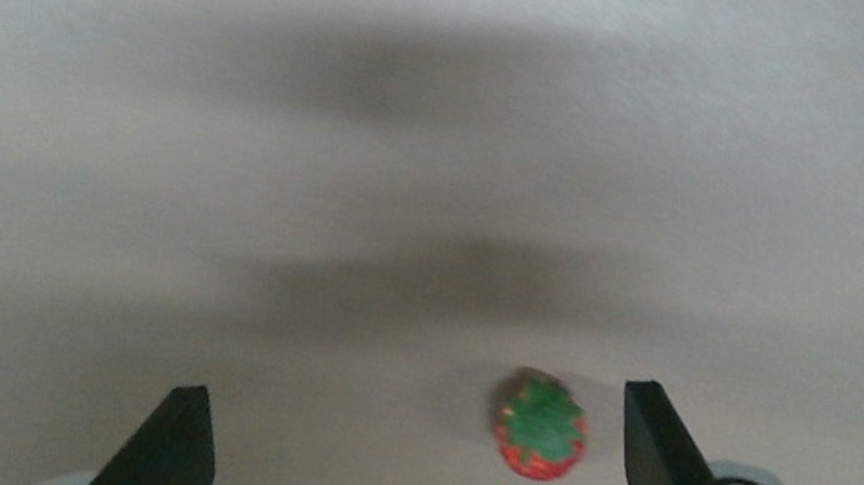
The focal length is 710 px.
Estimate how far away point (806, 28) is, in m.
0.24
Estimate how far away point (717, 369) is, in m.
0.25
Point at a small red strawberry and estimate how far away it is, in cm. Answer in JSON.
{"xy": [540, 422], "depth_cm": 24.0}
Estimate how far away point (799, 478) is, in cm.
25.7
